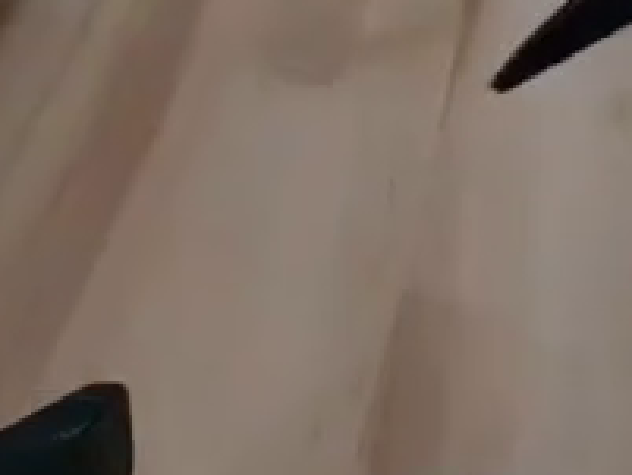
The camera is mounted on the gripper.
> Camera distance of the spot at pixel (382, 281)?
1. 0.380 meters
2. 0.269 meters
1
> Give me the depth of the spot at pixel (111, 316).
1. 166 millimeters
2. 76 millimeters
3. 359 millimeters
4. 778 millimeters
3
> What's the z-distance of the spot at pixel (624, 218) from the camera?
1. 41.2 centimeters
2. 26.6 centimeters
1
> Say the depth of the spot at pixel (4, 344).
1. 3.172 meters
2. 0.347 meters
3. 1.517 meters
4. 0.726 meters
2
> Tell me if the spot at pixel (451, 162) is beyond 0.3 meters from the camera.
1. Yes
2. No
1
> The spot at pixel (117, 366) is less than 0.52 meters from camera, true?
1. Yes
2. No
1
